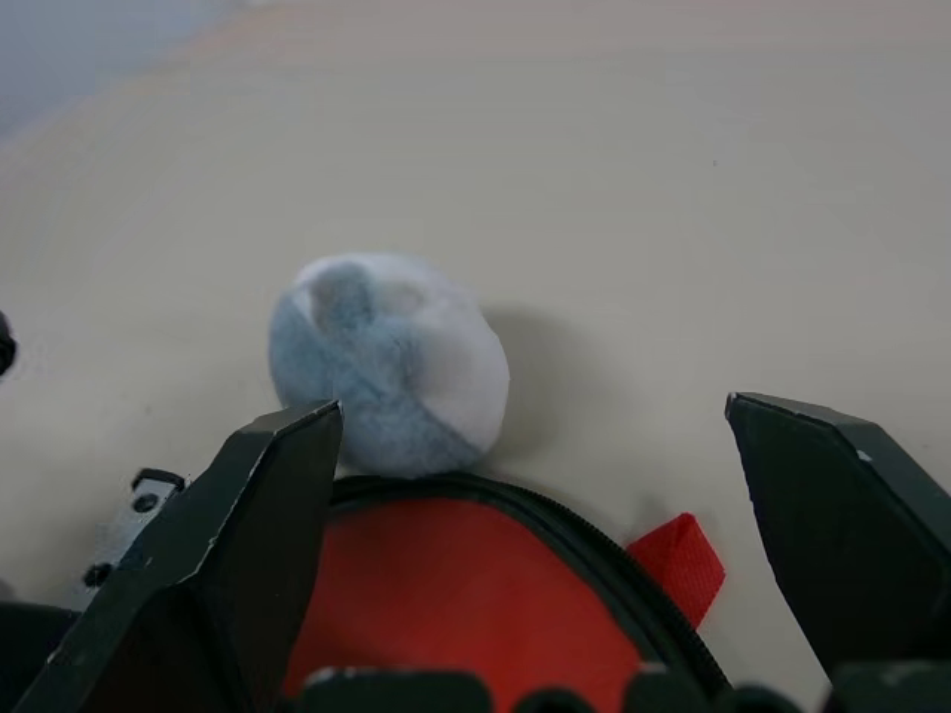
Operator: For my lab report, what is the width of the fluffy blue-and-white plush charm seen at (375, 333) (centimetres)? Format: JSON
Robot: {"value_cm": 7.0}
Operator: Estimate how far from the lens the fluffy blue-and-white plush charm seen at (375, 333) is. Answer in centimetres. Format: JSON
Robot: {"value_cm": 15.4}
